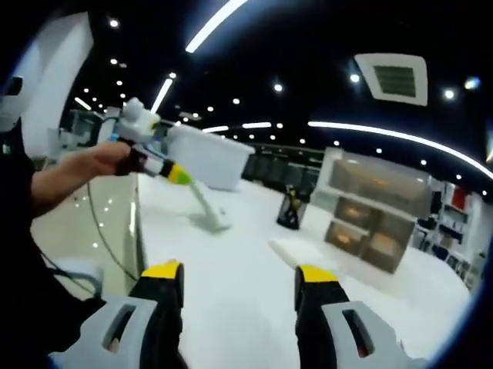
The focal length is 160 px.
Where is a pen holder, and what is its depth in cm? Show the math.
Position in the image: (295, 201)
Edges: (281, 204), (304, 212)
Size in the image = sqrt((304 - 281)^2 + (212 - 204)^2) = 24 px
Actual size: about 7.3 cm
Distance = focal length * actual size / size in the image = 160 * 7.3 / 24 = 48.7 cm
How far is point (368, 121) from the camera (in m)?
2.620
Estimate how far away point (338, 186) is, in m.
0.365
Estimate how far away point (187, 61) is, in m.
2.580
